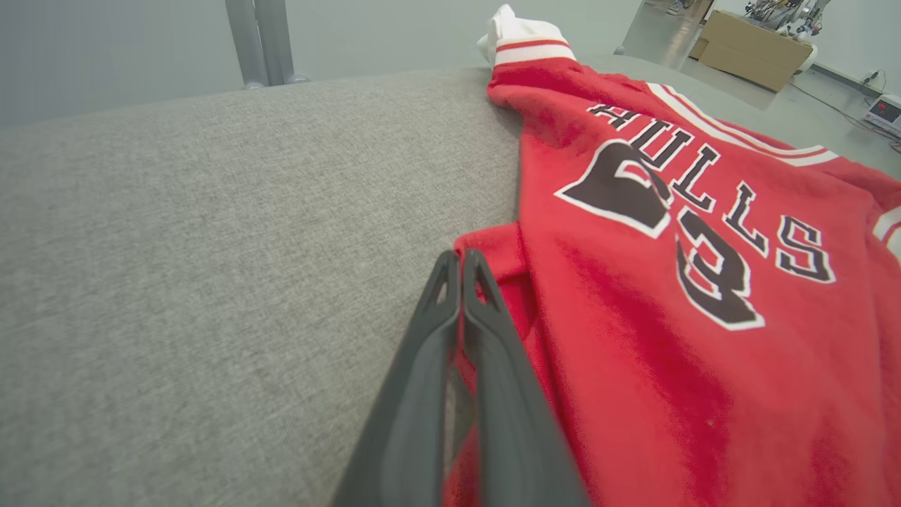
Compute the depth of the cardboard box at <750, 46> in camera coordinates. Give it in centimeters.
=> 208.0
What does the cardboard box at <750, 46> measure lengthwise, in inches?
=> 24.7
